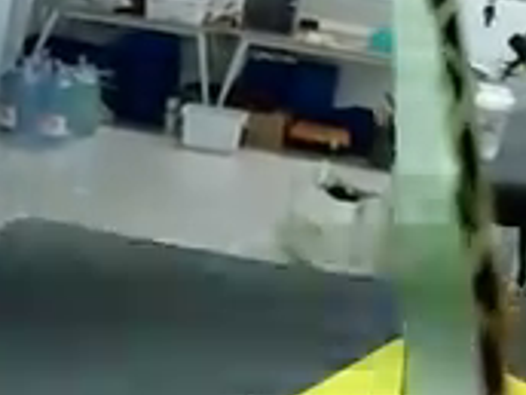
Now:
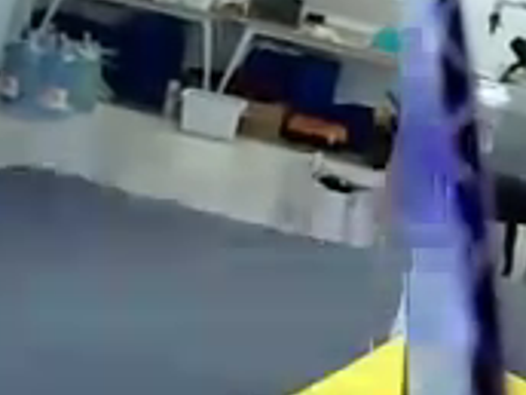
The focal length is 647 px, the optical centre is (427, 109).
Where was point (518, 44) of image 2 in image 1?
[516, 41]
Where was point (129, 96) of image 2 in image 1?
[129, 116]
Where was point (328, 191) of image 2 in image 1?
[335, 200]
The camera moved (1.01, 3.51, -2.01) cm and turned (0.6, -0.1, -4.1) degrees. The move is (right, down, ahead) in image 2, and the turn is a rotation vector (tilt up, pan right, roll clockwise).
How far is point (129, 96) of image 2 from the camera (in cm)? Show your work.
Match in image 1: (129, 116)
Lens distortion: too large to triangulate
Depth by eye ≈ 423.1 cm
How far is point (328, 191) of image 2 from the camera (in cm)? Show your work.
Match in image 1: (335, 200)
Lens distortion: small
Without the rotation = (335, 200) rotated by (-0.6, 0.1, 4.1) degrees = (329, 200)
Parallax in y = 200 - 191 = 9 px, too small to triangulate
Depth by eye ≈ 236.2 cm
